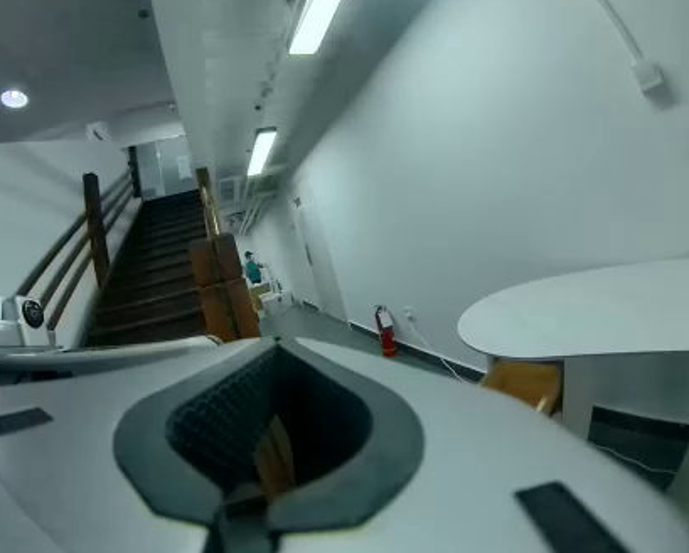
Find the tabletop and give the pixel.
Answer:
(656,302)

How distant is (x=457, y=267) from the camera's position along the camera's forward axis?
5.158ft

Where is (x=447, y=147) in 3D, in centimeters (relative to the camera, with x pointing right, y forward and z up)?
(59.8, 128.3, 67.7)

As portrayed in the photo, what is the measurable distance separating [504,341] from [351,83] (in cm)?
199.5

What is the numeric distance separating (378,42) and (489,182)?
1167mm

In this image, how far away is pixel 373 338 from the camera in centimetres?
297.6

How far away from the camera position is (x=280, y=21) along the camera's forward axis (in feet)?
3.500

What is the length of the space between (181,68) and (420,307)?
7.655 feet

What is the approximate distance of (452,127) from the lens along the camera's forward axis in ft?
3.917

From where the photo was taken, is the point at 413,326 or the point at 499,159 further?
the point at 413,326

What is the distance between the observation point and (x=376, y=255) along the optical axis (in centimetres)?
234.5

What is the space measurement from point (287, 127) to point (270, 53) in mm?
1407

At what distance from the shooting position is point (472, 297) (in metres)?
1.546

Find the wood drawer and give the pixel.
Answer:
[526,383]

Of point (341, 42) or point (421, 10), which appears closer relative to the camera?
point (421, 10)

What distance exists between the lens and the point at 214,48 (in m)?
1.071

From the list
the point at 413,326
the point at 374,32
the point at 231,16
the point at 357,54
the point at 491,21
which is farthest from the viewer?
the point at 413,326

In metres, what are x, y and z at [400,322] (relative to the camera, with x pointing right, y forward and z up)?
(0.500, 2.368, -0.419)

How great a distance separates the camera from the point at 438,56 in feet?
3.356
